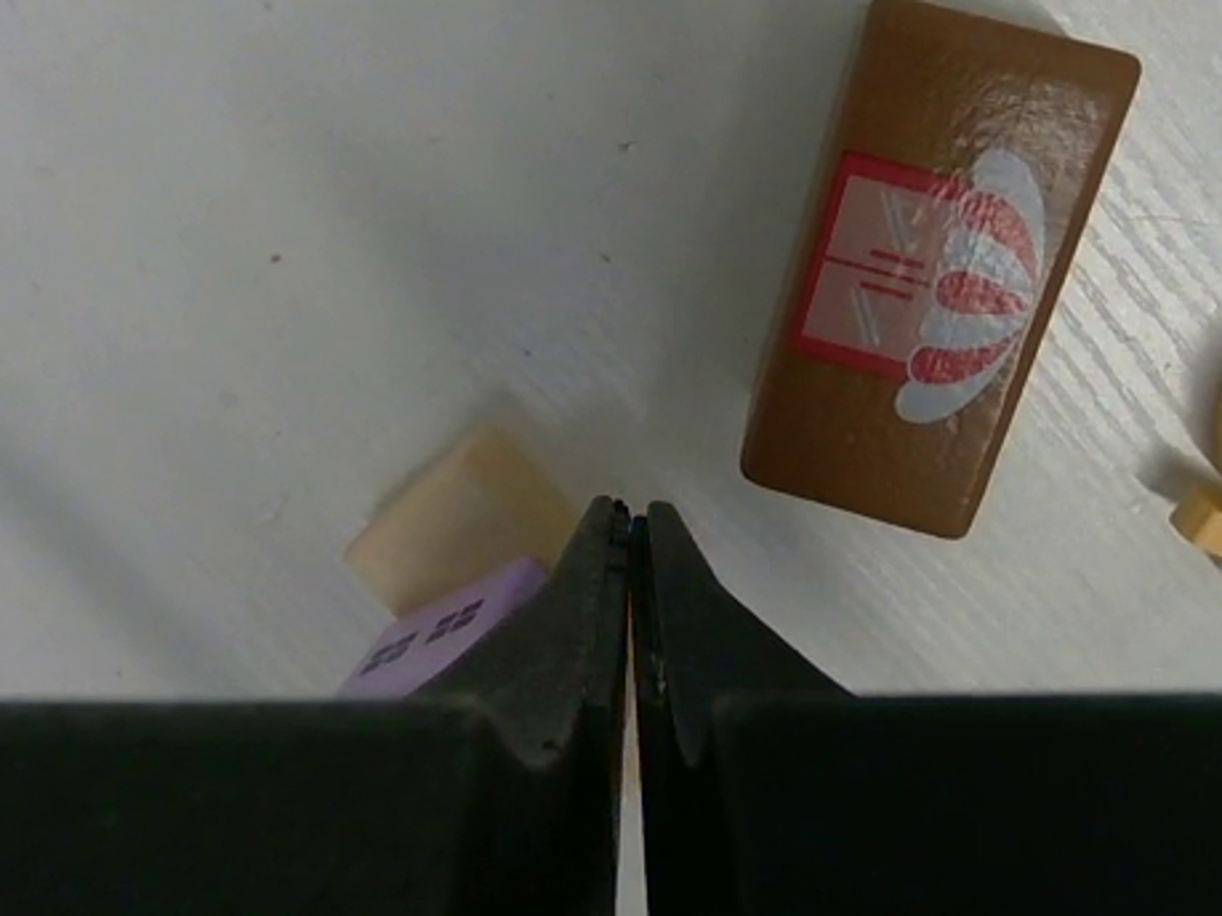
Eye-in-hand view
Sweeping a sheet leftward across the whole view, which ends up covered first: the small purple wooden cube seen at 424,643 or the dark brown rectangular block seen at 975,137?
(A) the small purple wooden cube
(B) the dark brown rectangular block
B
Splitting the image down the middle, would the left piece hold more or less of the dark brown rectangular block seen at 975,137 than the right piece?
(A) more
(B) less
B
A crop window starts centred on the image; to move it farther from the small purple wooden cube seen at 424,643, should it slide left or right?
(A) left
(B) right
B
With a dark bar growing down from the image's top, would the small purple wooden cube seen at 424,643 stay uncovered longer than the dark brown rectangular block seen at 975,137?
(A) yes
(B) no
A
